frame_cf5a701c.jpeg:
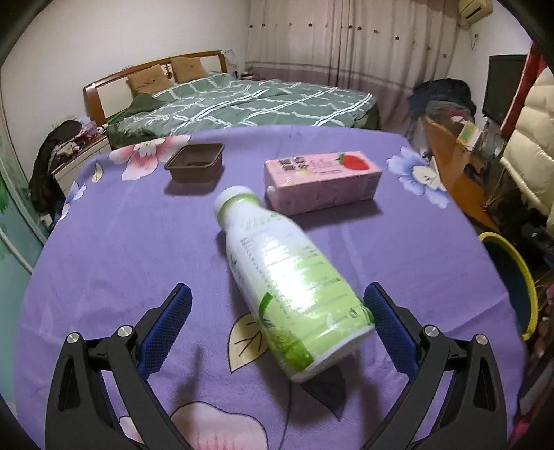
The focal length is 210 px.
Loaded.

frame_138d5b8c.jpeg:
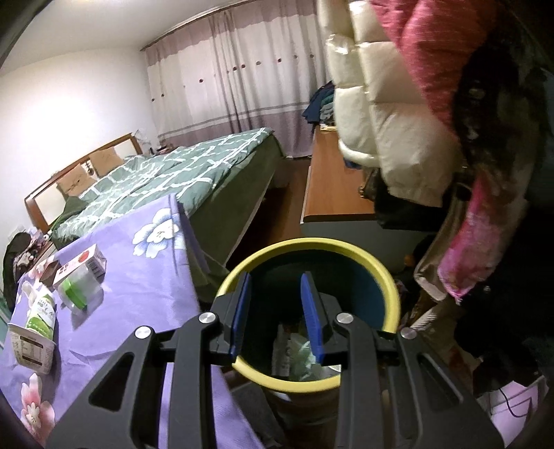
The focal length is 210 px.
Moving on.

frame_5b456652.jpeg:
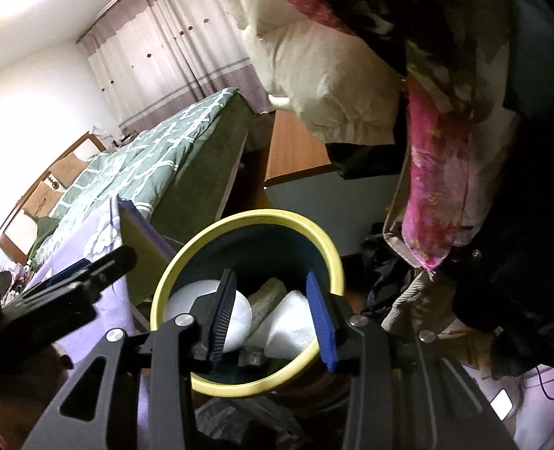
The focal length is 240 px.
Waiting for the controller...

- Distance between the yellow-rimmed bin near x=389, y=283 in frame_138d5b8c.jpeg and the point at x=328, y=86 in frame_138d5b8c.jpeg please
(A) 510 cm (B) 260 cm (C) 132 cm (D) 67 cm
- (B) 260 cm
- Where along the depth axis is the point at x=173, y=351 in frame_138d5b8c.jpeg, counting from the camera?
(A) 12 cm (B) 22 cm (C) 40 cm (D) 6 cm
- (D) 6 cm
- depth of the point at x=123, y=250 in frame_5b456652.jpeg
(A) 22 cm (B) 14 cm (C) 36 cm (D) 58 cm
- (B) 14 cm
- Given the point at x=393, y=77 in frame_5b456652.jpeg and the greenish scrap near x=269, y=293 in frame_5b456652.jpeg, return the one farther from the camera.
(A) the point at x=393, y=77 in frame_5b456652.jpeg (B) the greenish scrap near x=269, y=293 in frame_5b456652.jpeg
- (B) the greenish scrap near x=269, y=293 in frame_5b456652.jpeg
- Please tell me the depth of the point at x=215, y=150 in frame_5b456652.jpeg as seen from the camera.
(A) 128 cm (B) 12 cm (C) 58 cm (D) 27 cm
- (A) 128 cm
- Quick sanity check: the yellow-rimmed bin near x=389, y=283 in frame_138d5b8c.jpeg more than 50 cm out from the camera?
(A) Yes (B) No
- (B) No
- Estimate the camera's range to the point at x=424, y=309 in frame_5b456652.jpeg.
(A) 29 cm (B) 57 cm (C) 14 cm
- (A) 29 cm
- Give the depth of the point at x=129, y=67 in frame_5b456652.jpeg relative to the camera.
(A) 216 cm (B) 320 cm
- (A) 216 cm
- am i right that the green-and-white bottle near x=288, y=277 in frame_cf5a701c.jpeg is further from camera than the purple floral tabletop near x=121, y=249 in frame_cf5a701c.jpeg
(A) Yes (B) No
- (B) No
